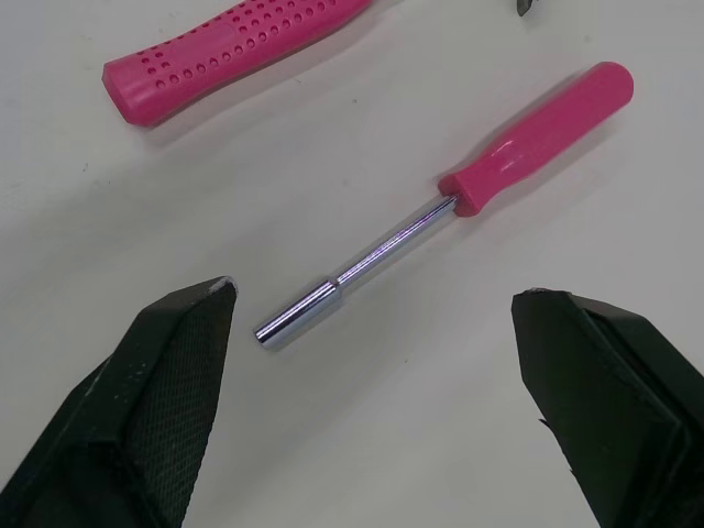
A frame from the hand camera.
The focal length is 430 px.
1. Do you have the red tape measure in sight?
No
2. Tell me the distance from the viewpoint to the spot at pixel (410, 44). Give it in inches.
~6.5 inches
3. What's the distance from my viewpoint to the spot at pixel (395, 232) (inches)?
~6.4 inches
4. Under 3 inches from the camera, the nut driver at (462, 196)?
No
